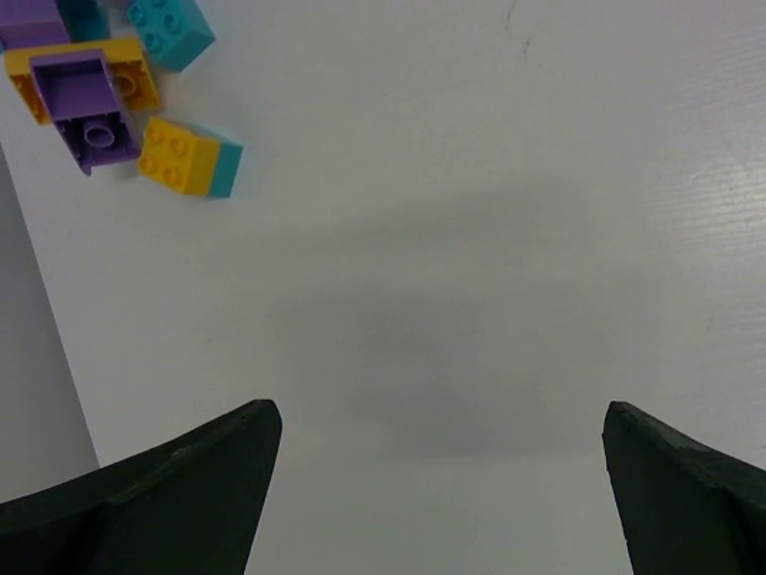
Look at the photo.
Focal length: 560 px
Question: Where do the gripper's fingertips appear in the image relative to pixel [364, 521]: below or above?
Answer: above

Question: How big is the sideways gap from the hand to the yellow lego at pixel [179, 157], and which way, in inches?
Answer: left 5.6 in

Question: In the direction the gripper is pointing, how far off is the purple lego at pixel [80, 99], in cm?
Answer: 18.4 cm

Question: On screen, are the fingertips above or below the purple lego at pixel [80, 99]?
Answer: below

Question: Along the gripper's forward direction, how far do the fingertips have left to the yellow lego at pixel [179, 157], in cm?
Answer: 18.0 cm

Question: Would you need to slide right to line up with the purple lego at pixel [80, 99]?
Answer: no

